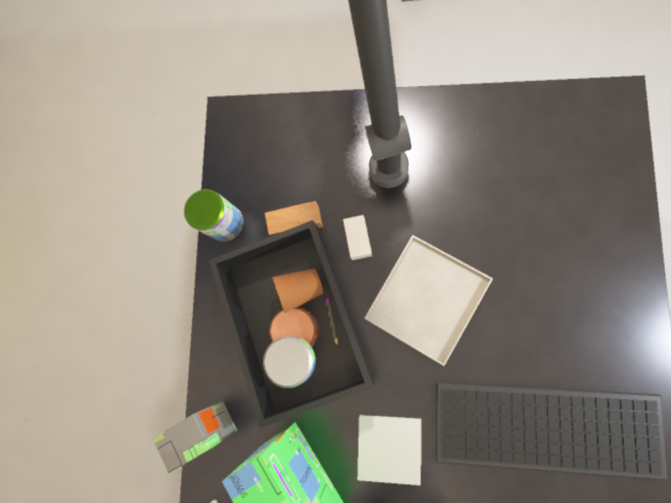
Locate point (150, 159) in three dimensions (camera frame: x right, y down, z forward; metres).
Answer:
(-0.669, -0.332, 1.630)

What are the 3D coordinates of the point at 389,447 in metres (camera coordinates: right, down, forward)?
(0.093, 0.340, 0.780)

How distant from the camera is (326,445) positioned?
798 mm

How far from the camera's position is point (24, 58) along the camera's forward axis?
1.773 m

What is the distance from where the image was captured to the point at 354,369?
0.810 metres

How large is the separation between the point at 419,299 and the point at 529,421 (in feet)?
0.880

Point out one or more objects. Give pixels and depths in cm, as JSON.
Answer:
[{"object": "tile", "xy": [389, 450], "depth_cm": 78.0}, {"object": "box", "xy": [194, 436], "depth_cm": 70.3}, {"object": "cup", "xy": [297, 288], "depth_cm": 77.1}, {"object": "tray", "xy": [428, 300], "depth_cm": 81.4}]

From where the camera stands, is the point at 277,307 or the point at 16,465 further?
the point at 16,465

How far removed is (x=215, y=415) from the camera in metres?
0.776

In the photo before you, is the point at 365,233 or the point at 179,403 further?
the point at 179,403

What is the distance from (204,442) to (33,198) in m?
1.417

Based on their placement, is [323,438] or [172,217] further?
[172,217]

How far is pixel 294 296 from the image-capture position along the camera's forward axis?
0.769 metres

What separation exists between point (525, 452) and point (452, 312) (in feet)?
0.829

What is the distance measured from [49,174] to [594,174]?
5.769 ft

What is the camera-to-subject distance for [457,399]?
767 millimetres

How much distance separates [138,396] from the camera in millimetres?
1491

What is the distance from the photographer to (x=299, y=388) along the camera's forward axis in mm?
817
